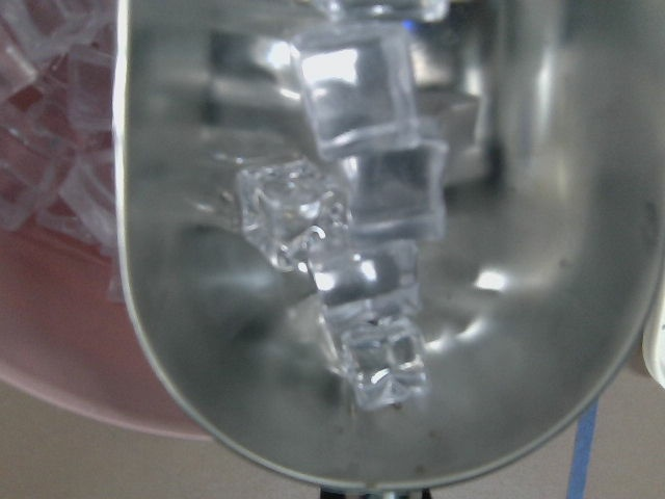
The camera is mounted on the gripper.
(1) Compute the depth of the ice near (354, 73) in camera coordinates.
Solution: I'd say 3.6 inches.
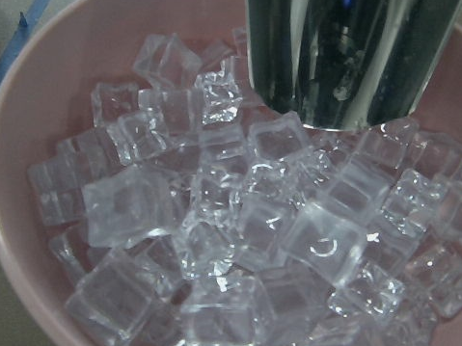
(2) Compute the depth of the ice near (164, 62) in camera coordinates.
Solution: I'd say 8.3 inches.
